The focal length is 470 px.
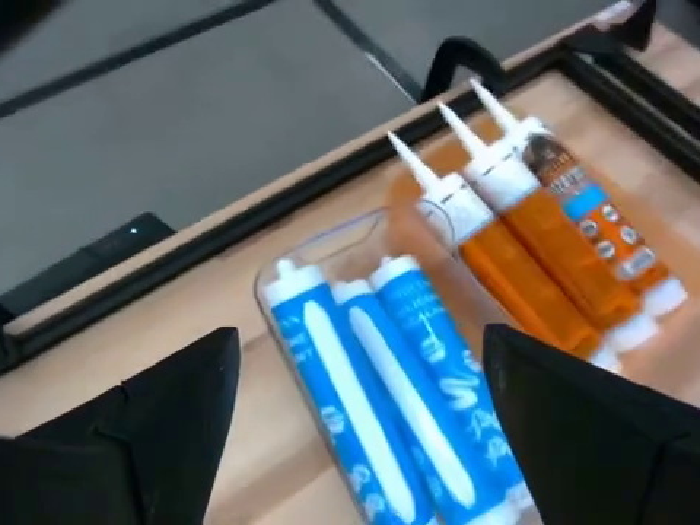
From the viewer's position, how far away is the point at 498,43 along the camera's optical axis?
202.0 cm

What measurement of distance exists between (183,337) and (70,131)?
1567 millimetres

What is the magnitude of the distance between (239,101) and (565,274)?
1.584 metres

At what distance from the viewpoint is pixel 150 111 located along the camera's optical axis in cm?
170.2

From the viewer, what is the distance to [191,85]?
1774 millimetres

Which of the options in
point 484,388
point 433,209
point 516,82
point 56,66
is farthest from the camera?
point 56,66

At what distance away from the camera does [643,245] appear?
44.9 centimetres

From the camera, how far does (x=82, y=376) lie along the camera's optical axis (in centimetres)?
40.5

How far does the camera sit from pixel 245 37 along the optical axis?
1.914 m

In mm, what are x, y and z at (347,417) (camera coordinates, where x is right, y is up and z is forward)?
(-2, -109, 332)

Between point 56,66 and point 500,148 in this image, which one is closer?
point 500,148

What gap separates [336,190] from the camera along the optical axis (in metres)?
0.517

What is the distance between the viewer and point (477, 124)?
0.554 m

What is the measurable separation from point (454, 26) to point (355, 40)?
440 millimetres

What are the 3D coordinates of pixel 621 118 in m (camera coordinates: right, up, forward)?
(0.330, 0.175, 0.592)

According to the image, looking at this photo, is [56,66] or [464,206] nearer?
[464,206]

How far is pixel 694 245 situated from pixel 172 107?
1.673m
